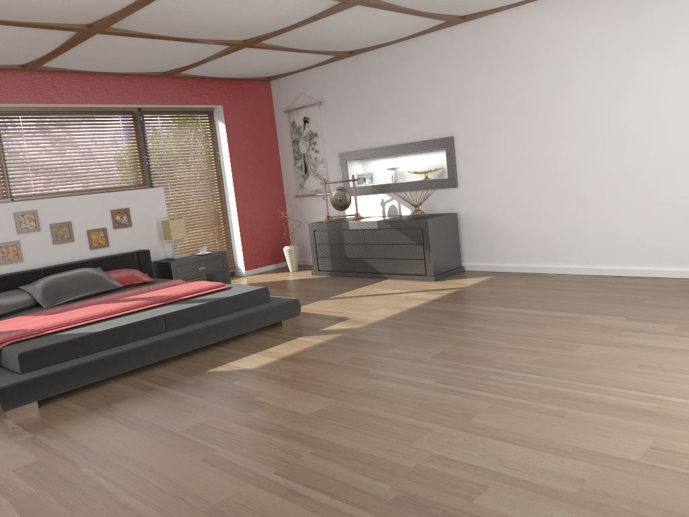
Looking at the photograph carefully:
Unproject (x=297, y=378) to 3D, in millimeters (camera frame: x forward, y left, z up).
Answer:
(3385, 269, -681)

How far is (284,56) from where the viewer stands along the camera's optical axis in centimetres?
602

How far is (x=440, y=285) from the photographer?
18.2ft

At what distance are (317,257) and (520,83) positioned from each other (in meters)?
2.88

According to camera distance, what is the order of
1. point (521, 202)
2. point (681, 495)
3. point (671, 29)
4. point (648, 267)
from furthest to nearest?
point (521, 202) → point (648, 267) → point (671, 29) → point (681, 495)

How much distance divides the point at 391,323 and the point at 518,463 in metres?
2.23

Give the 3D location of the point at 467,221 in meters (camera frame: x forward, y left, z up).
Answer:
(6.05, -1.25, 0.37)

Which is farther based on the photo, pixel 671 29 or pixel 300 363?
pixel 671 29

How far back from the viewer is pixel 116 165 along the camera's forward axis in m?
6.46

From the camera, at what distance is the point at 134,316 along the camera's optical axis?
4.10 metres

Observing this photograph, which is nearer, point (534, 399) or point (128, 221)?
point (534, 399)

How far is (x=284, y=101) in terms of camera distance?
299 inches

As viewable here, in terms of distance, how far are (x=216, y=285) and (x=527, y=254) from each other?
9.55 ft

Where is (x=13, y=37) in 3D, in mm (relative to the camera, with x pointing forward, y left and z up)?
(4300, 2383, 1593)

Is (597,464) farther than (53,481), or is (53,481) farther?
(53,481)

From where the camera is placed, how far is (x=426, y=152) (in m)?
6.54

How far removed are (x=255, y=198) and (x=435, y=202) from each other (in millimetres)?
2468

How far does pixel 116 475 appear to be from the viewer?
8.00ft

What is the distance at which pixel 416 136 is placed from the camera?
20.7 ft

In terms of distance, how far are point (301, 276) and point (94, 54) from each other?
3.17 m

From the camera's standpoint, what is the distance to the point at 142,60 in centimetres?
536

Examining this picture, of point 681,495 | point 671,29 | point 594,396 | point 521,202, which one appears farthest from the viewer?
point 521,202

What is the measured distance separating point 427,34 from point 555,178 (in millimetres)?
1968
